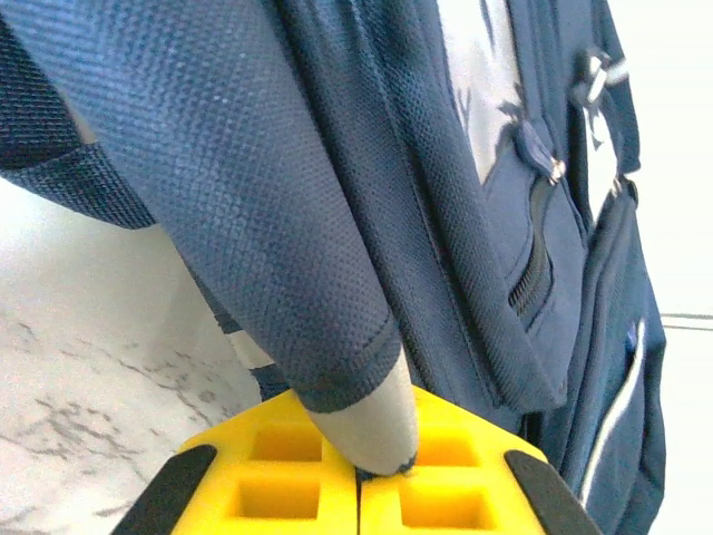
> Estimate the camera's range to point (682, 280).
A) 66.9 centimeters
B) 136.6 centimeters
A
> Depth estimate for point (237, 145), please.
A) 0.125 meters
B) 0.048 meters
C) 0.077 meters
B
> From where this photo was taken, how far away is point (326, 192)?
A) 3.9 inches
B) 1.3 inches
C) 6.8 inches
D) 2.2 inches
D
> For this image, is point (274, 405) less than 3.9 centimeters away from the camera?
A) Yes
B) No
B
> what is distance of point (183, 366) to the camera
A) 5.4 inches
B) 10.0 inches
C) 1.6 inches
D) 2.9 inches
A
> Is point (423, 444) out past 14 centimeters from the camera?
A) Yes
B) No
B
